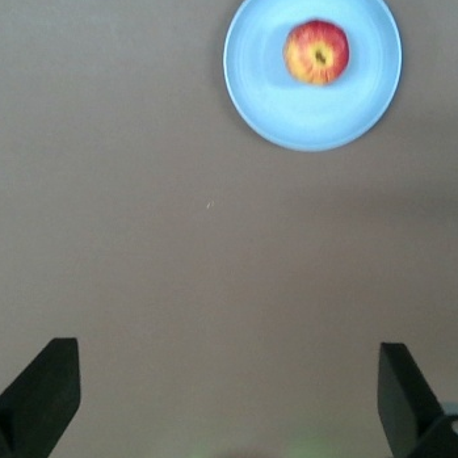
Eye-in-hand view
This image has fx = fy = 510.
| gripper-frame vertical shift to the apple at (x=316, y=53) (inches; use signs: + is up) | 6.3 |
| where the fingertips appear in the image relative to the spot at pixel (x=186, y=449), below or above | above |
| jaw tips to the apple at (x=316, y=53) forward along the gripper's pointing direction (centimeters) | 37.7 |
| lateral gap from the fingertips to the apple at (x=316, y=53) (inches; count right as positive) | 2.6 |
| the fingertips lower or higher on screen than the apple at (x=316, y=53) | lower |
